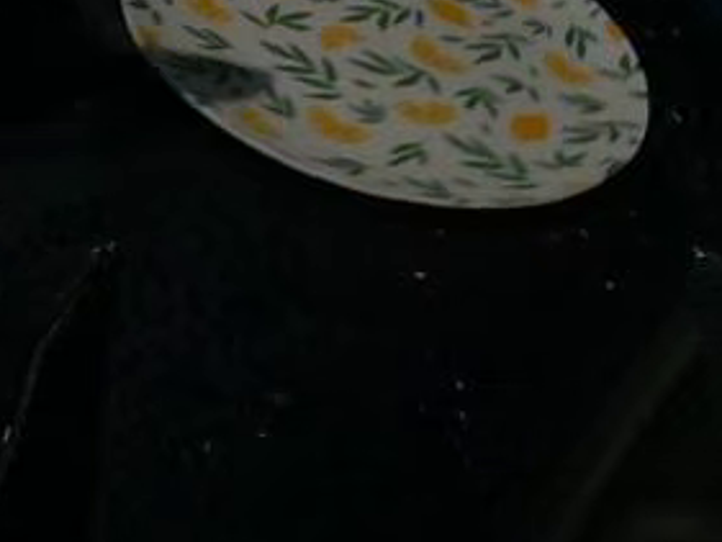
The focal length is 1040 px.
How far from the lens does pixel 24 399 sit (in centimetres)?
7.9

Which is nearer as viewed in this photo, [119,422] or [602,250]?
[119,422]

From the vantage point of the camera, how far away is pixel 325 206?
308mm

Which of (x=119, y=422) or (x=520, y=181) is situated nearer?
(x=119, y=422)

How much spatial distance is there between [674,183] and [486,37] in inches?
3.35

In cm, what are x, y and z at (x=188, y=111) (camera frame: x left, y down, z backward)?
(5.4, -5.0, -31.8)

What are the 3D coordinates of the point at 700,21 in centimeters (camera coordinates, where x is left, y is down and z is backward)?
(-14.8, -11.0, -44.7)

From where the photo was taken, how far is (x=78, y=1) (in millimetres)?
332

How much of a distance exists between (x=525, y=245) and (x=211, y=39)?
12.1 cm

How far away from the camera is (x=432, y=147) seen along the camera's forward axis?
33.0 centimetres

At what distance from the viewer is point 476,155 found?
0.332 metres

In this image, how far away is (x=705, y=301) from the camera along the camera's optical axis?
0.351ft

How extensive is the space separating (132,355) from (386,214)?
0.308ft

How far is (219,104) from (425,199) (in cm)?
6.9

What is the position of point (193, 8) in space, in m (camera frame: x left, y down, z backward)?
(0.056, -0.088, -0.337)

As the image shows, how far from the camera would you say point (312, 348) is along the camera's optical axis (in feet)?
0.891

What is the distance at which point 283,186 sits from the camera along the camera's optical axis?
0.309 m

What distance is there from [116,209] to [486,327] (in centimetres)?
10.7

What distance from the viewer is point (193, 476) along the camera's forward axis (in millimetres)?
237

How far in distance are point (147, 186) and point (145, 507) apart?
0.327 ft
